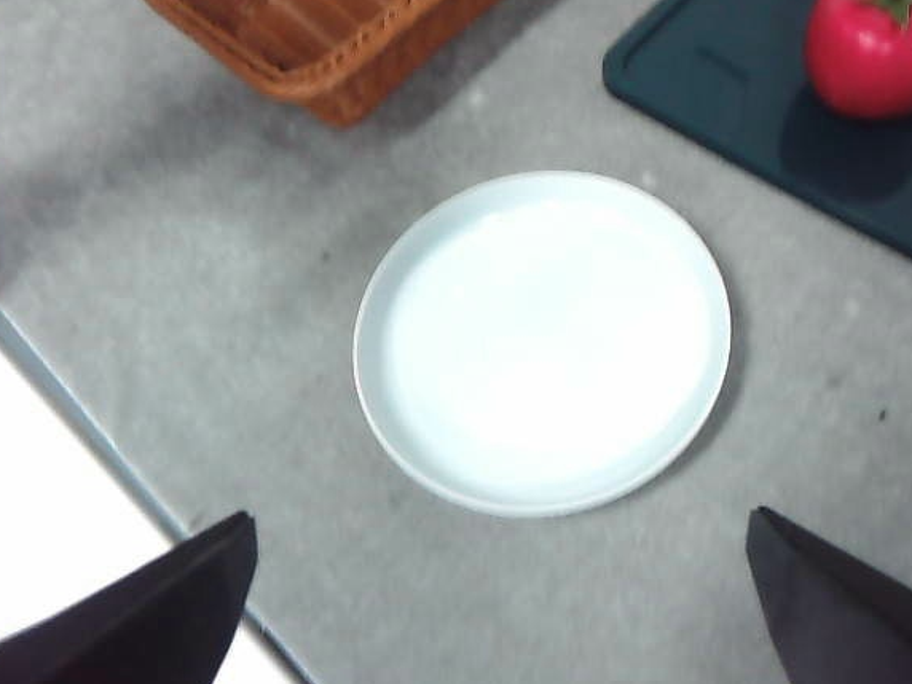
jaw alignment to the tomato - right: 17.9 cm and up: 8.9 cm
the dark tray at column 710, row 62 lateral offset from jaws - right: 12.2 cm
the white plate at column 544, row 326 lateral offset relative to the gripper - right: 2.1 cm
end effector advance needed to reach the tomato - 26.1 cm
